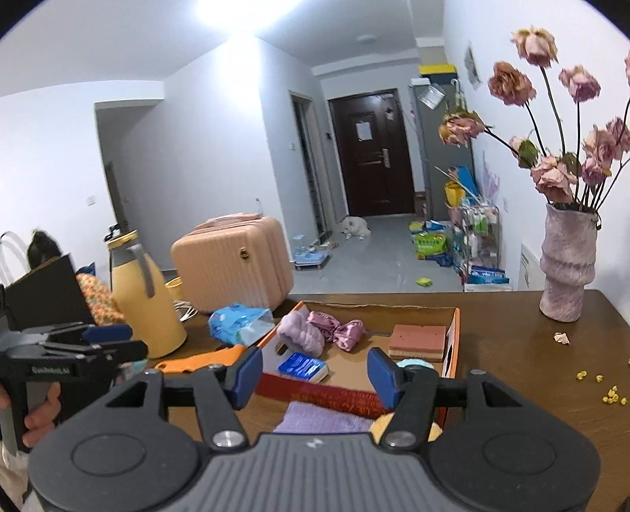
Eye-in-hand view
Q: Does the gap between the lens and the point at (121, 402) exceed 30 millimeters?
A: yep
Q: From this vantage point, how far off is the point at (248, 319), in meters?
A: Depth: 0.643 meters.
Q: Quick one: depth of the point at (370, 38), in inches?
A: Its depth is about 109.5 inches.
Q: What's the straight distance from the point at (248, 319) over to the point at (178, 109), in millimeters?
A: They're about 3399 millimeters apart.
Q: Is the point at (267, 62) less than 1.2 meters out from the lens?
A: nope
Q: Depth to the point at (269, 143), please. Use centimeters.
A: 269.9 centimeters or so.
